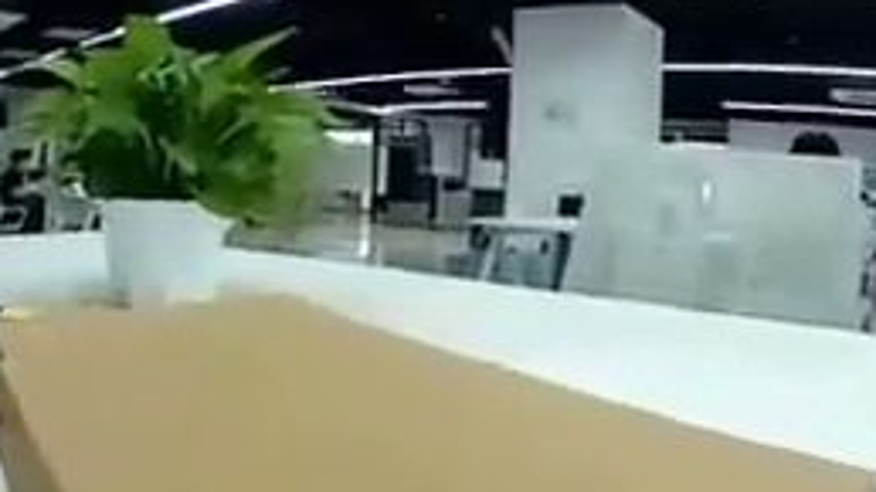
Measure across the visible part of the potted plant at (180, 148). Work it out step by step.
Physical size ≈ 24.5 cm
Edges: (97, 196), (287, 89)
Size in pixels = sqrt((287 - 97)^2 + (196 - 89)^2) = 218 px
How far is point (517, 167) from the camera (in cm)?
517.8
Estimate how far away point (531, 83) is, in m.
5.122
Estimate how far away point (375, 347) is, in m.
0.246
